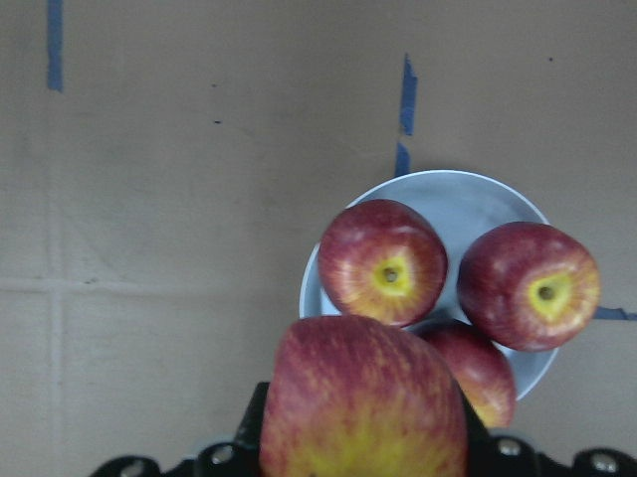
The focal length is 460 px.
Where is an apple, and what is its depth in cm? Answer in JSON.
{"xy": [363, 399], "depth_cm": 11.0}
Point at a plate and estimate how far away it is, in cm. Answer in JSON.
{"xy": [463, 203], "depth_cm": 31.4}
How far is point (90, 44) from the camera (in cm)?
30.2
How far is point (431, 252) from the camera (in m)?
0.254
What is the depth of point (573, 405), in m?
0.345
